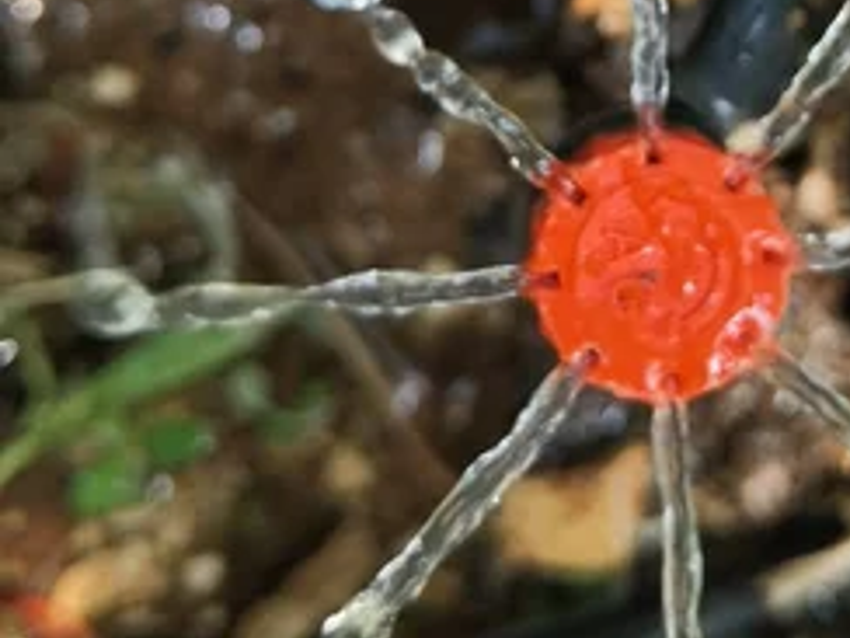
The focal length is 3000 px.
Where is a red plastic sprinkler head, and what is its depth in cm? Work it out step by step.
Location: (660, 266)
Endpoints: (600, 137), (719, 385)
Size in pixels = √((719 − 600)² + (385 − 137)²) = 275 px
Real size ≈ 2.4 cm
Depth = focal length × real size / size in pixels = 3000 × 2.4 / 275 = 26.2 cm
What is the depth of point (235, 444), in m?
0.298
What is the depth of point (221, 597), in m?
0.295
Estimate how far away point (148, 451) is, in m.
0.294
